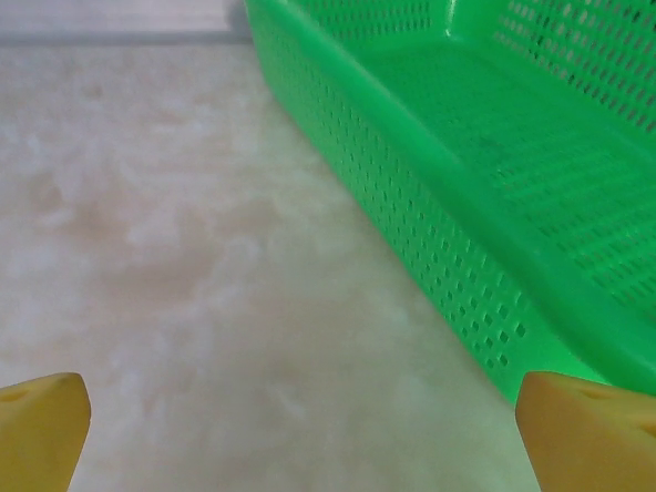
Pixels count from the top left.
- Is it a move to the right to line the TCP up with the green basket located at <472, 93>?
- Yes.
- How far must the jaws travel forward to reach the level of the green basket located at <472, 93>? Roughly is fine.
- 27 cm.
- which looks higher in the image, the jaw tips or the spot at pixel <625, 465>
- The jaw tips.
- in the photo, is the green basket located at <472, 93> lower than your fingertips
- No.
